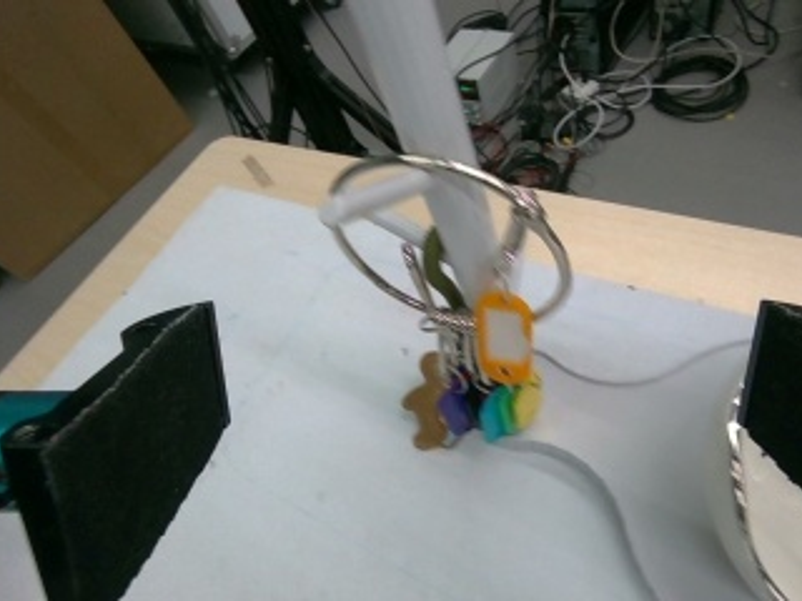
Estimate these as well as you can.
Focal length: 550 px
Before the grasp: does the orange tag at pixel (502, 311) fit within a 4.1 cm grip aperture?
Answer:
Yes.
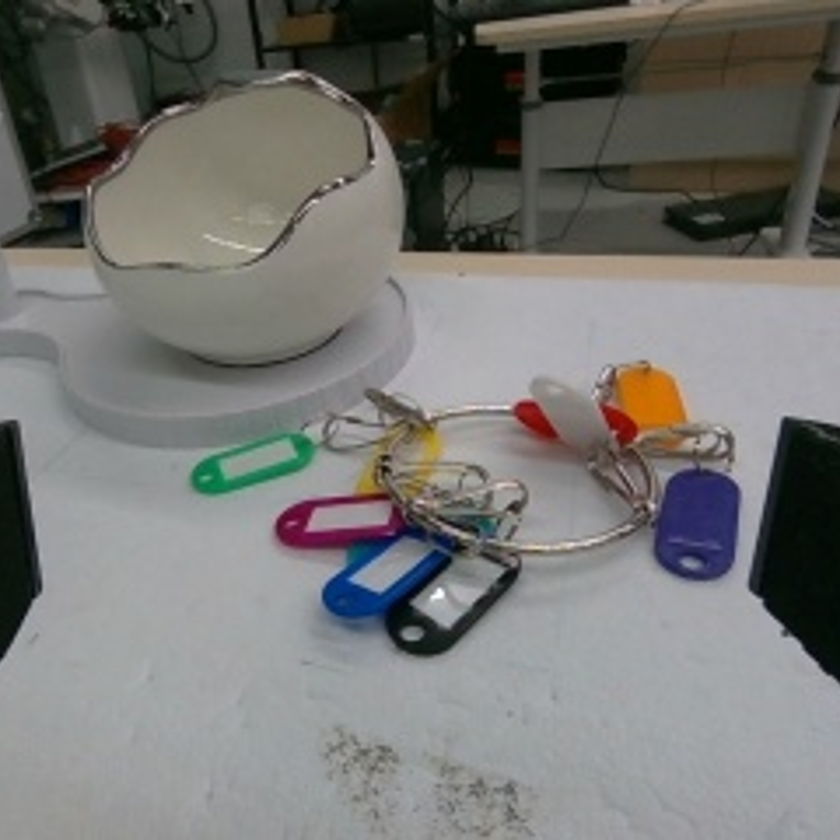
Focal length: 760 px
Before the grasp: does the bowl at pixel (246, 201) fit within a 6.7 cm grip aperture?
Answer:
No.
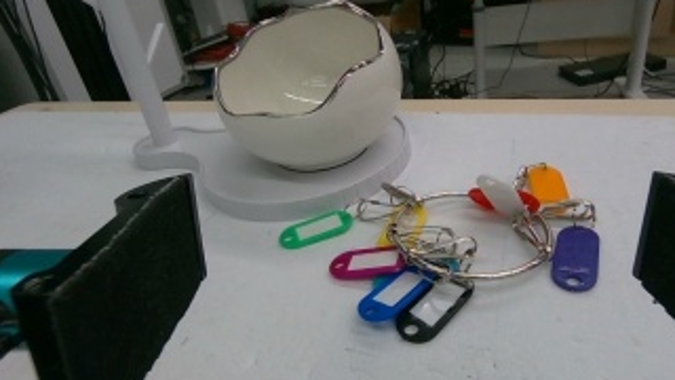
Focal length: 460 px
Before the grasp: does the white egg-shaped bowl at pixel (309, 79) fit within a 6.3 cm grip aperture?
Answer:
No.
